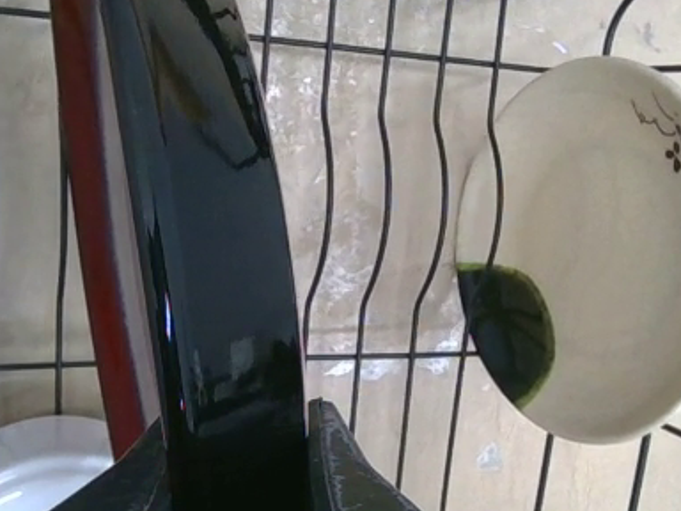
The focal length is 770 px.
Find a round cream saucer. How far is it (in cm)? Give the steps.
Location: (598, 247)
Endpoints: (565, 64), (636, 437)
Apparent size = √((636 - 565)² + (437 - 64)²) = 380 px
Actual size ≈ 14.7 cm
Distance from the camera = focal length · actual size / apparent size = 770 · 14.7 / 380 = 29.8 cm
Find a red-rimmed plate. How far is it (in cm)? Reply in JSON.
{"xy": [199, 212], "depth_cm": 10.7}
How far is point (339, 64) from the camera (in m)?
0.336
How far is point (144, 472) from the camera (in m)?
0.102
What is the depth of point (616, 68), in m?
0.279
